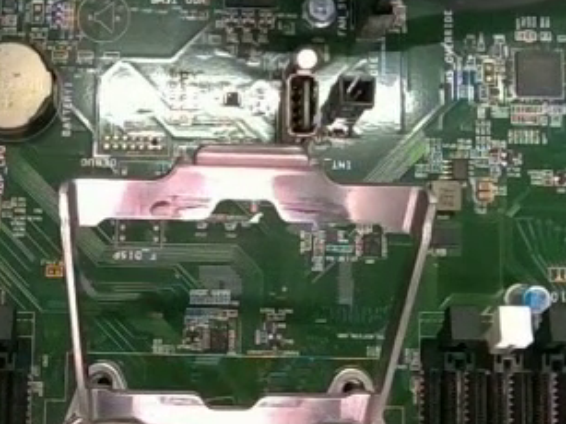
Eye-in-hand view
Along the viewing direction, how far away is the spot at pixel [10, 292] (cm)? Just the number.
15.7
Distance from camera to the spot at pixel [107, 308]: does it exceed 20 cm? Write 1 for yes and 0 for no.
0
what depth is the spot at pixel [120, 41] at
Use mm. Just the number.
171
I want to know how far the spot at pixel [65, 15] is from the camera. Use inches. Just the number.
6.7
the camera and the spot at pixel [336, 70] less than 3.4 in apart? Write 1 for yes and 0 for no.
0
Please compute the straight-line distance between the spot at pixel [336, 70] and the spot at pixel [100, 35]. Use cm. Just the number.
5.6
